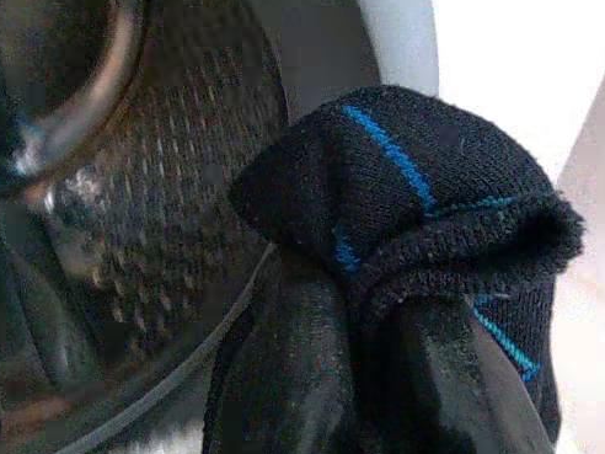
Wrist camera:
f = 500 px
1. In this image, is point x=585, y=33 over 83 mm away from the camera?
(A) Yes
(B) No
(A) Yes
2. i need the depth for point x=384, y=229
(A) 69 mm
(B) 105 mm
(A) 69 mm
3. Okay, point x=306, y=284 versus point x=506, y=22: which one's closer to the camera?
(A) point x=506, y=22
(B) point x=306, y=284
(B) point x=306, y=284
